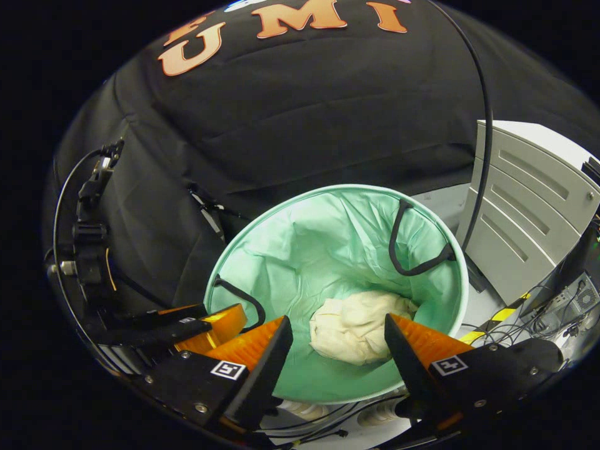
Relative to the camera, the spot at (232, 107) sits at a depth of 613 millimetres.
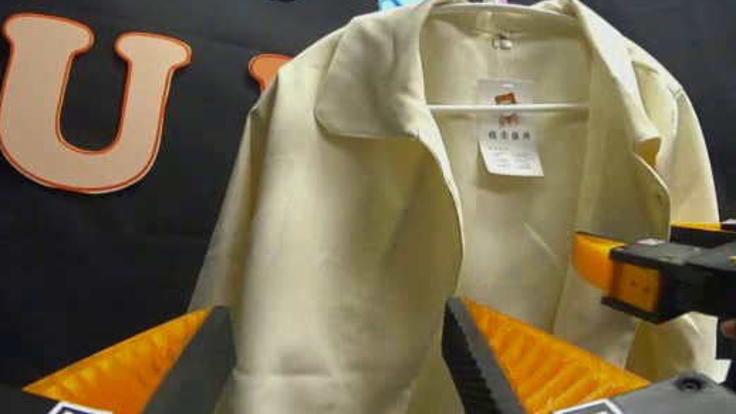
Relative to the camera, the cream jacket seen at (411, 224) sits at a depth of 348 millimetres.
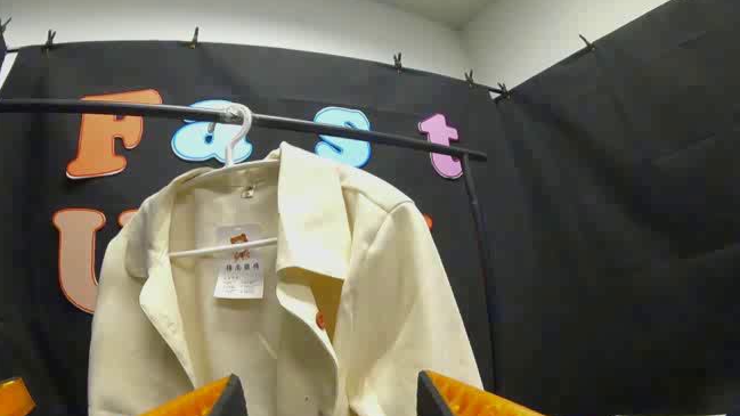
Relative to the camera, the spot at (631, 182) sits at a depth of 1115 millimetres.
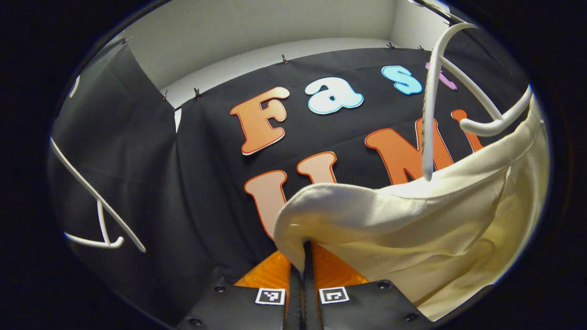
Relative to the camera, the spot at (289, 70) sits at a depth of 790 millimetres.
